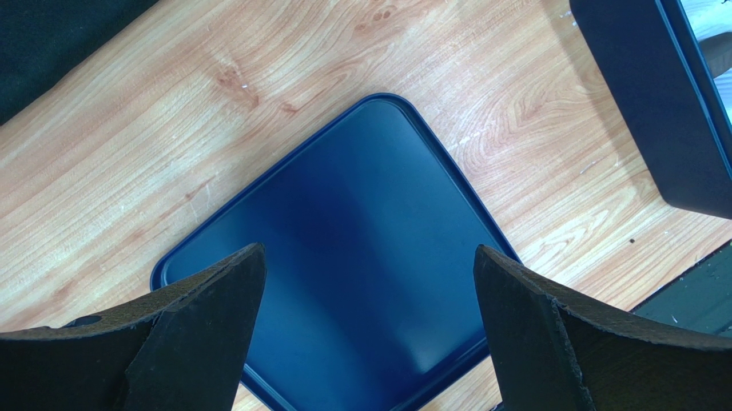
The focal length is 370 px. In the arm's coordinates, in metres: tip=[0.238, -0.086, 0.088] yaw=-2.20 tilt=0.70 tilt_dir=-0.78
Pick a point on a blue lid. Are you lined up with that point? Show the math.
Blue lid: pixel (367, 217)
Going straight down, the gripper lands at: (353, 215)
Gap right in the image ≈ 0.008 m
Gap up in the image ≈ -0.001 m
Image right, in the arm's axes = (cos(yaw), sin(yaw)) = (cos(-2.20), sin(-2.20)) = (-0.589, -0.808)
Image up, in the arm's axes = (-sin(yaw), cos(yaw)) = (0.808, -0.589)
Move = gap right × image right + gap up × image up = 0.008 × (-0.589, -0.808) + (-0.001) × (0.808, -0.589) = (-0.006, -0.006) m
Target = tip + move = (0.238, -0.086) + (-0.006, -0.006) = (0.232, -0.092) m
Distance to move = √((-0.006)² + (-0.006)²) = 0.008 m
Lined up (within 0.02 m)? 0.008 < 0.02, so yes
